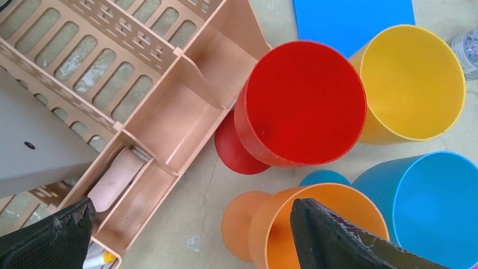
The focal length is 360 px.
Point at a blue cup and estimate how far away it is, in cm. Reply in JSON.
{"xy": [430, 192], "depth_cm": 28.2}
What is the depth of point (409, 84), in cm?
29.3
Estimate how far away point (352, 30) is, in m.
0.426
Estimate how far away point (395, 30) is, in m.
0.252
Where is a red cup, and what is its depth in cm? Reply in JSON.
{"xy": [294, 125], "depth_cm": 29.3}
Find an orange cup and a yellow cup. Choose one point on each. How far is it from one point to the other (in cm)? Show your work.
Orange cup: at (273, 214), depth: about 21.9 cm
Yellow cup: at (406, 63), depth: about 28.2 cm
Gap across the image: about 15.9 cm
Depth gap = 28.2 - 21.9 = 6.3 cm
Distance = sqrt(gap across the image^2 + depth gap^2) = sqrt(15.9^2 + 6.3^2) = 17.1 cm
